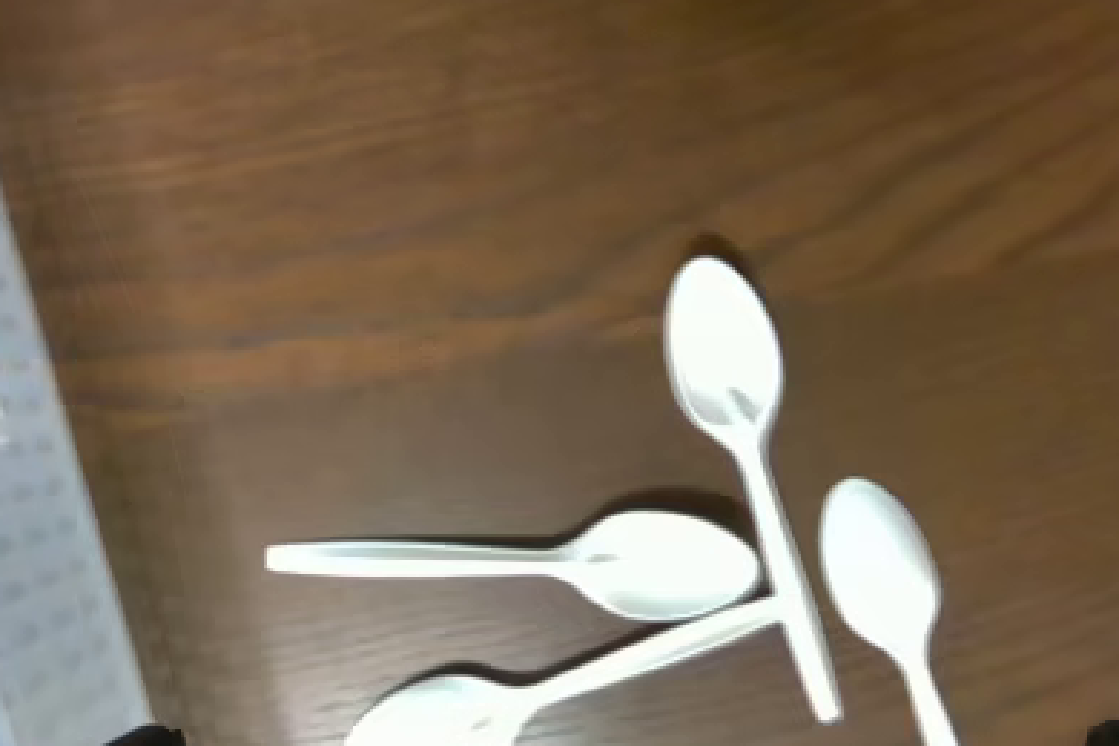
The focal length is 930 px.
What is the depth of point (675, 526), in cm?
32.1
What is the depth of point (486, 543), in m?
0.327
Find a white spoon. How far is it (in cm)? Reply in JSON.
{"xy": [658, 563], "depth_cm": 32.5}
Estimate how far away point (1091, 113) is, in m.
0.318
